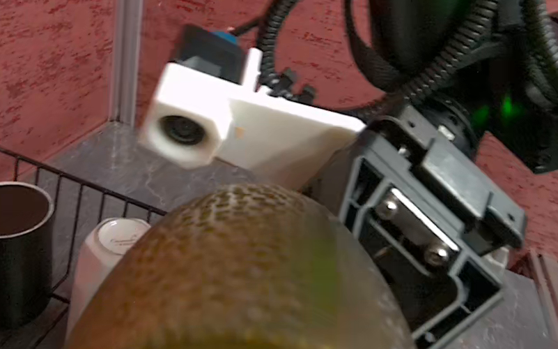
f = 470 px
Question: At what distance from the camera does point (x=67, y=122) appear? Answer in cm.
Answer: 73.8 cm

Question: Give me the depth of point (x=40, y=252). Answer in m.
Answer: 0.403 m

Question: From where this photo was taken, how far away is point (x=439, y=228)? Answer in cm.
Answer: 16.1 cm

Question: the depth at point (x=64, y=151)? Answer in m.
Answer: 0.717 m

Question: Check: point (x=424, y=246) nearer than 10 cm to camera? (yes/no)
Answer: no

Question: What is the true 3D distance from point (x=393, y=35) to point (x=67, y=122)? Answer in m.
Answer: 0.656 m

